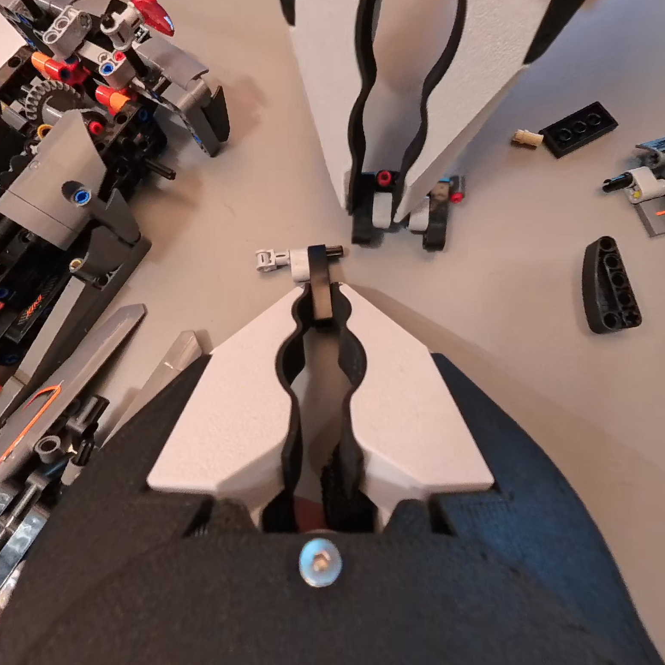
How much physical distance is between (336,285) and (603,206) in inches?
5.05

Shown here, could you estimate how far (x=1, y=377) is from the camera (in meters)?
0.149

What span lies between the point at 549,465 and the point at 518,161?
0.151 m

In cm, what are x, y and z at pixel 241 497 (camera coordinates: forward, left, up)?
(6.6, 1.8, -3.1)

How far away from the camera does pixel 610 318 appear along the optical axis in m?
0.143

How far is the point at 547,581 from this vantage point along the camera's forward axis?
2.07 inches

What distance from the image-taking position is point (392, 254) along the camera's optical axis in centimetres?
15.8

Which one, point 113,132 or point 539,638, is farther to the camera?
point 113,132

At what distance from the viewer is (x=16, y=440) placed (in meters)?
0.131

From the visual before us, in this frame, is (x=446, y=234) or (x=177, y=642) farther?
(x=446, y=234)

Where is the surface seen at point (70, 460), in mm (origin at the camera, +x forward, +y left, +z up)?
(127, 98, -48)

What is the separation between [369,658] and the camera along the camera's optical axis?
0.138 feet

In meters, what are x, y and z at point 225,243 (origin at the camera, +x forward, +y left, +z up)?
(0.161, 0.051, 0.043)

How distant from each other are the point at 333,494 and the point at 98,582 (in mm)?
98

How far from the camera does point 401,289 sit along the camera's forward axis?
0.507 feet

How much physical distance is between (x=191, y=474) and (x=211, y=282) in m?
0.110

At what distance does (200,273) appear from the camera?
0.522 feet

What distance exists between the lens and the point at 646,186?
0.151 metres

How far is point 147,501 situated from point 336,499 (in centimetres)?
9.2

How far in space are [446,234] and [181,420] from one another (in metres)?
0.135
